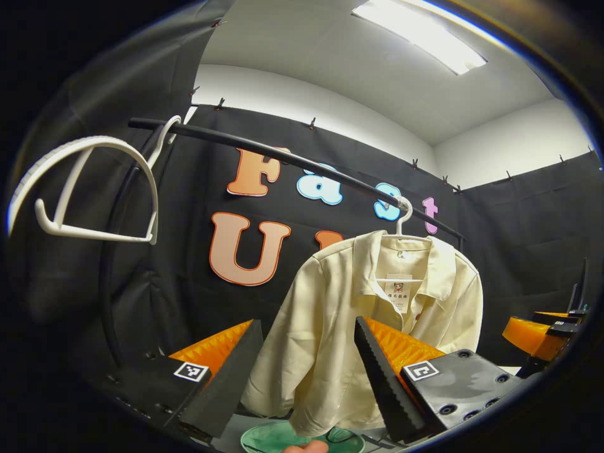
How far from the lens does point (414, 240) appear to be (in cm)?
35.8

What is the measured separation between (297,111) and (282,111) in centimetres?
14.2

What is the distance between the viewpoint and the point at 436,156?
208.9 centimetres

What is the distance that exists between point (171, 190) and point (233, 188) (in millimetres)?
297

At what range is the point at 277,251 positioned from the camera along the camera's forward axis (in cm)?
83.8

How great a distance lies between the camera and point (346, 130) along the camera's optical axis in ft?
5.234

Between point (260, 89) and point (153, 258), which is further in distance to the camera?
point (260, 89)

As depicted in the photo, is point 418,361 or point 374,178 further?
point 374,178

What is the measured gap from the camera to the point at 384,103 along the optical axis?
67.35 inches

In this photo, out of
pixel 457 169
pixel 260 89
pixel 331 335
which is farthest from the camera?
pixel 457 169

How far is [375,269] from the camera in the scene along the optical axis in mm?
362

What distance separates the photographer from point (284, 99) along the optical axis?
143.2 cm

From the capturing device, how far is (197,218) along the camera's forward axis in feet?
2.585

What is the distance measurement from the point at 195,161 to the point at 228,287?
0.683 meters

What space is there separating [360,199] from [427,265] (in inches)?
29.11

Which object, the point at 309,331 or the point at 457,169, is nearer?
the point at 309,331

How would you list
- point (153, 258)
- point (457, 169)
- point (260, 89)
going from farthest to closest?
point (457, 169)
point (260, 89)
point (153, 258)

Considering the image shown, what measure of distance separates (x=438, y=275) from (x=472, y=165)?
2.212 meters

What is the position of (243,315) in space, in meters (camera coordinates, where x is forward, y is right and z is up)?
(0.742, -0.246, -0.420)

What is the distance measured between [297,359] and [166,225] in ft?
2.527

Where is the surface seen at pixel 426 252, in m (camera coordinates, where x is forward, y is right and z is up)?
(0.351, 0.252, -0.060)

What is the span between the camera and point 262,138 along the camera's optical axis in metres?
0.969

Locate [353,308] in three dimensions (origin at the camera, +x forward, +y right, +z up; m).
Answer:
(0.342, 0.097, -0.176)
